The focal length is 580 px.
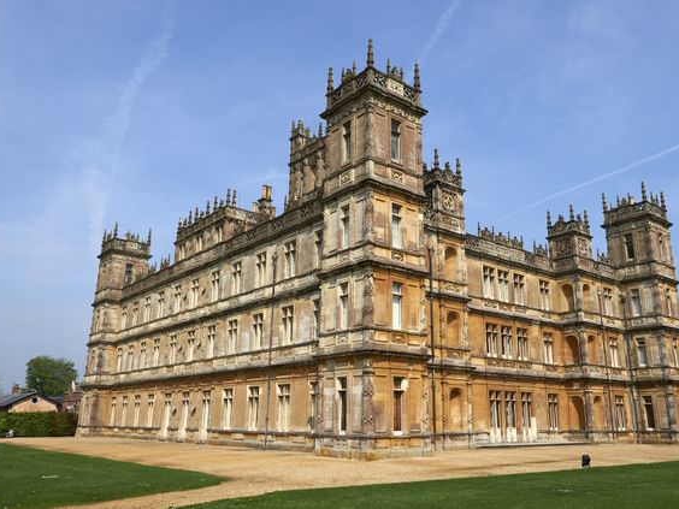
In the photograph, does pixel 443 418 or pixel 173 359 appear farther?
pixel 173 359

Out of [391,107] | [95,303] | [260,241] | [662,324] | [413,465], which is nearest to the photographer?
[413,465]

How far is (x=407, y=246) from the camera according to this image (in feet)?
87.9

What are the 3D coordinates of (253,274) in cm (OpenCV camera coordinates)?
(-513, 122, 3482)

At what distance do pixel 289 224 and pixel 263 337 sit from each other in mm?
6549

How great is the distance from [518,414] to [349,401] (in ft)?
51.0

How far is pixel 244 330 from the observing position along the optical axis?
34.4m

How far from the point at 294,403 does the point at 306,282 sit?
6137 mm

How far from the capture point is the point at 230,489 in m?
14.6

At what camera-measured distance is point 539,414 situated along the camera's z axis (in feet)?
120

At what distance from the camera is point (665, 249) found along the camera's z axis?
4372 cm

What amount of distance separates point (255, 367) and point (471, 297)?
13218mm

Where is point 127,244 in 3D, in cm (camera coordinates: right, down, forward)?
(-1944, -89, 5385)

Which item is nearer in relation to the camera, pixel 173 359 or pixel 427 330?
pixel 427 330

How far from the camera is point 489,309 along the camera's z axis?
3514cm

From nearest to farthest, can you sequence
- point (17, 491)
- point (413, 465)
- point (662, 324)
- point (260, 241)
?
point (17, 491), point (413, 465), point (260, 241), point (662, 324)

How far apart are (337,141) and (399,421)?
13.7 meters

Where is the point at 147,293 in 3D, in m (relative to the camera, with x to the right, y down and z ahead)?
(-15.52, 3.11, 47.51)

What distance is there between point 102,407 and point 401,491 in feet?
140

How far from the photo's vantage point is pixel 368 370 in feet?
77.8

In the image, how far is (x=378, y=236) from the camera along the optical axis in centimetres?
2570

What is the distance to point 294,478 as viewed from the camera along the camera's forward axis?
55.7ft

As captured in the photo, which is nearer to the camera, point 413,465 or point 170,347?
point 413,465
